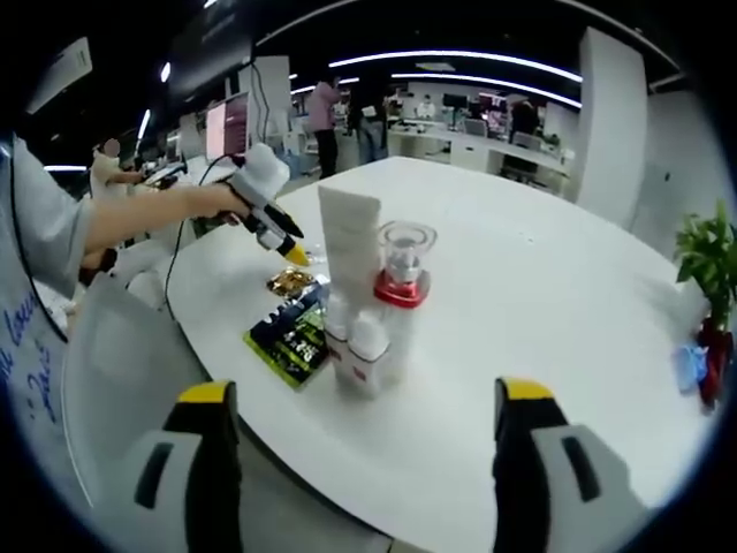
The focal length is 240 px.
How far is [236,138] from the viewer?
0.595m

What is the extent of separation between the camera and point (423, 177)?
0.820 meters

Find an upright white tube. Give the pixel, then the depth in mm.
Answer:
(349, 248), 180 mm

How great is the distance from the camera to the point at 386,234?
0.159 metres

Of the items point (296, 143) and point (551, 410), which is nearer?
point (551, 410)

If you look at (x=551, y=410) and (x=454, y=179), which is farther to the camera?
(x=454, y=179)

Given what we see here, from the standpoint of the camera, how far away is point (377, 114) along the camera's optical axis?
2084 mm

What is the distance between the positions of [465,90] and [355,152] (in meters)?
3.080

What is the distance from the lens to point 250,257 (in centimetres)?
44.1

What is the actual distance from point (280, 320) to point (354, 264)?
181 millimetres

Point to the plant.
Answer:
[708, 265]

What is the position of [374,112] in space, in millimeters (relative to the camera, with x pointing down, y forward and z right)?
(-1649, 2051, 83)

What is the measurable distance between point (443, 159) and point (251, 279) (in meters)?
3.554

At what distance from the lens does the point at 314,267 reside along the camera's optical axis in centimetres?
40.7

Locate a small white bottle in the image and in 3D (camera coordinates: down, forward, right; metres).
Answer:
(366, 346), at (0.052, 0.172, 0.000)

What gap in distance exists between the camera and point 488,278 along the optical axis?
14.48 inches

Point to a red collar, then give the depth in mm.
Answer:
(401, 292), 168 mm

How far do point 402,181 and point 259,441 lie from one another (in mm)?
799

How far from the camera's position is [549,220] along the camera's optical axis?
561 millimetres

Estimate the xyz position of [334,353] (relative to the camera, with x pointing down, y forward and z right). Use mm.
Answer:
(72, 215, -30)

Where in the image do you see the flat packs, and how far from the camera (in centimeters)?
(294, 328), 30.0 centimeters
